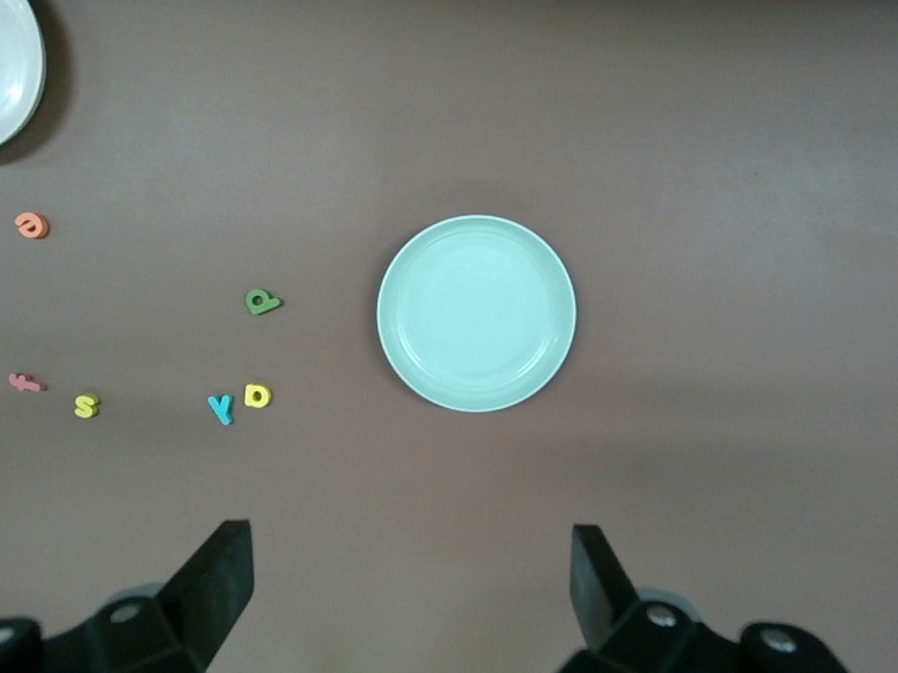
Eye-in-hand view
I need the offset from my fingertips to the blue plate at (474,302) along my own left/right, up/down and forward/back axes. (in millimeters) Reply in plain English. It's 38 millimetres right, 51 millimetres up and 401 millimetres forward.
